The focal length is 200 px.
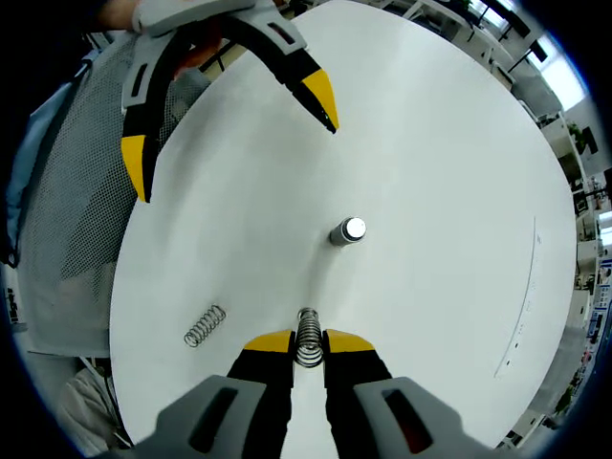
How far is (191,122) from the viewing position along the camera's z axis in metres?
0.18

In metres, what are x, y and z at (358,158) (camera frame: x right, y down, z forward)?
(0.048, -0.078, 0.185)

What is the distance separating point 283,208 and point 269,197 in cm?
1.7

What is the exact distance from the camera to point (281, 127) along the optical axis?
18.6 cm

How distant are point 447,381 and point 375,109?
0.35m

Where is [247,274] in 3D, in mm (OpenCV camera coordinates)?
(-55, 34, 169)

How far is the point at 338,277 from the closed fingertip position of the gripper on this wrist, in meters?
0.06

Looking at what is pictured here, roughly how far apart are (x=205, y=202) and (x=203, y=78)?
19.3cm

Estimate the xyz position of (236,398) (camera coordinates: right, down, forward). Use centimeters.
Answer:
(-2.3, 5.1, 4.5)

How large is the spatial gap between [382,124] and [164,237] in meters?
0.26

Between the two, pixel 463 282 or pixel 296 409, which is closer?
pixel 296 409

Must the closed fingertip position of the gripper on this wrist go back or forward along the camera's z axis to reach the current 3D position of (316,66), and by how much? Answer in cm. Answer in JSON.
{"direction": "back", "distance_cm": 2.3}

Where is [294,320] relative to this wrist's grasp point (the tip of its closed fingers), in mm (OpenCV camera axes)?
(-18, 13, 42)

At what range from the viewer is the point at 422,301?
0.567ft

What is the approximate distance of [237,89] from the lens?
0.625 feet

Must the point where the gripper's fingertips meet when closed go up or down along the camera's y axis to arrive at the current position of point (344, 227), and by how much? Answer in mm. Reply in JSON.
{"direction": "up", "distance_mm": 68}

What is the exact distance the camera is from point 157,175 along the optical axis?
175 mm

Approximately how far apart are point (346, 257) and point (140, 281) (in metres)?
0.23

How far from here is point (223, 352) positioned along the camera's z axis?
0.525 feet

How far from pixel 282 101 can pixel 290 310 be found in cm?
21.8

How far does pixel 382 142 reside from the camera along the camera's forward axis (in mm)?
189

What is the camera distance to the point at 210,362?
15.8 centimetres

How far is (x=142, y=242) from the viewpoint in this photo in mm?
167
